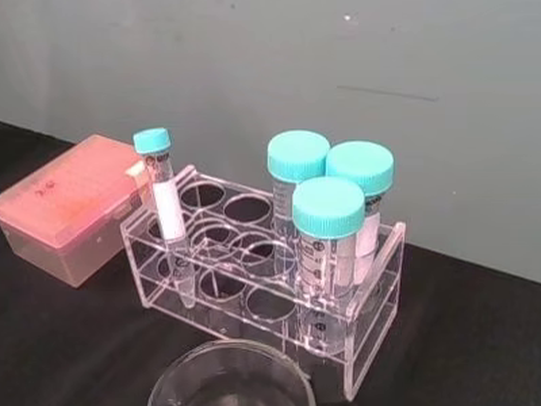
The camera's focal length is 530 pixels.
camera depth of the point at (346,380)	29.7 centimeters.
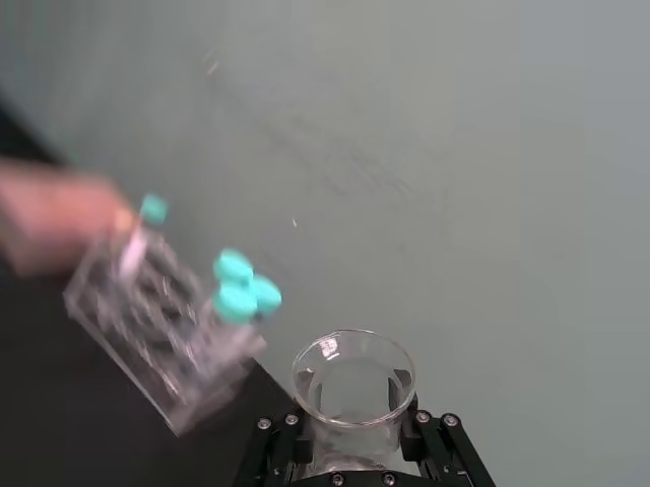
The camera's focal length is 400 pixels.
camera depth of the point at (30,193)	38.1 centimeters.
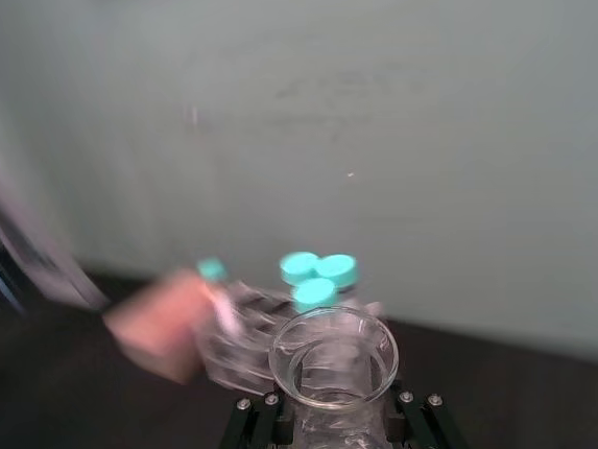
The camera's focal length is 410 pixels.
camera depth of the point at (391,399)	13.6 centimeters.
